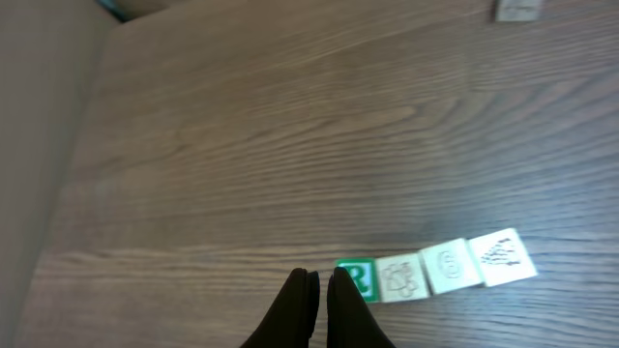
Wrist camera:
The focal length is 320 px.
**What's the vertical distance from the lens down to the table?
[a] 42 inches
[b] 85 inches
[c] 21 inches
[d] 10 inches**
d

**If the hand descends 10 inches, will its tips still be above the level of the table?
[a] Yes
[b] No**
b

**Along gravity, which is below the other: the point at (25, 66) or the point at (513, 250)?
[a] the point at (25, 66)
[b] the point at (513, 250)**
b

